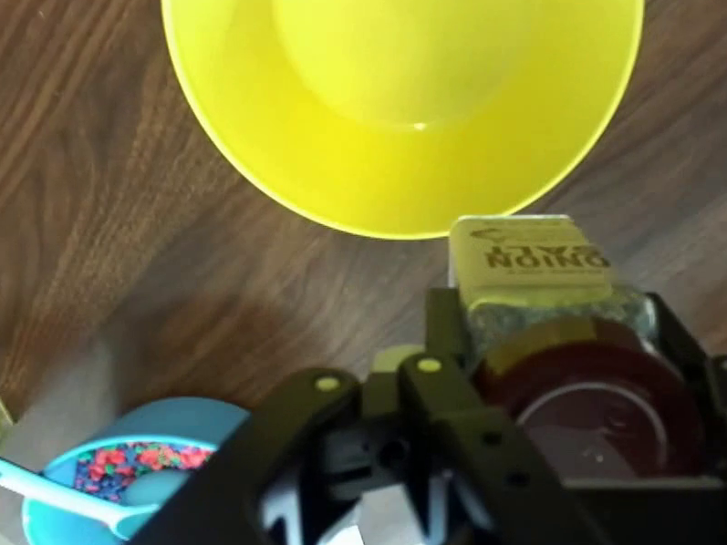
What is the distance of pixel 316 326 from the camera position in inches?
16.15

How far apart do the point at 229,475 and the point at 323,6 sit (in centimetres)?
25.4

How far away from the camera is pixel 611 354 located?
11.6cm

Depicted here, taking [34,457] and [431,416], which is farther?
[34,457]

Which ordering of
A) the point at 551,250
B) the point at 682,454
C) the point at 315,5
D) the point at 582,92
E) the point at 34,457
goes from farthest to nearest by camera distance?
the point at 34,457 > the point at 315,5 > the point at 582,92 > the point at 551,250 > the point at 682,454

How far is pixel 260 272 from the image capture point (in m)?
0.391

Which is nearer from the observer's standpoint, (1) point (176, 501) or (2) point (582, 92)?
(1) point (176, 501)

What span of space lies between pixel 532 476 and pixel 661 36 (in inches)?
11.11

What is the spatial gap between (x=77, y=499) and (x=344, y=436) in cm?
34.8

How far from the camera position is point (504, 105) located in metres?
0.314

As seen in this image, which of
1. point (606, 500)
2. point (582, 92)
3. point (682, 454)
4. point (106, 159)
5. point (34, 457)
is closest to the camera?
point (606, 500)

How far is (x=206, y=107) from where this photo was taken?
269mm

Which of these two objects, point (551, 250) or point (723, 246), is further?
point (723, 246)

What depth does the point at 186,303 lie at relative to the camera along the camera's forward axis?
0.407 metres

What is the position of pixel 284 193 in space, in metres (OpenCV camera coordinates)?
(-0.034, -0.034, 0.289)

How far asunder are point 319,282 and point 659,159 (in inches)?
7.80

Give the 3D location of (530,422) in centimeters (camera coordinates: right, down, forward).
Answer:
(3.0, 2.7, 11.8)

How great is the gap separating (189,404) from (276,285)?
0.107m

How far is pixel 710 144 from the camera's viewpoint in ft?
1.080

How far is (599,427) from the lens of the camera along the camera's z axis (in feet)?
0.387

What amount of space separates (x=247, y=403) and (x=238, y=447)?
1.176 ft

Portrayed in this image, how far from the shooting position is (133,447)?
44.2 centimetres

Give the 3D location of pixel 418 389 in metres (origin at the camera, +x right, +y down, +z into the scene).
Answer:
(0.010, 0.020, 0.117)
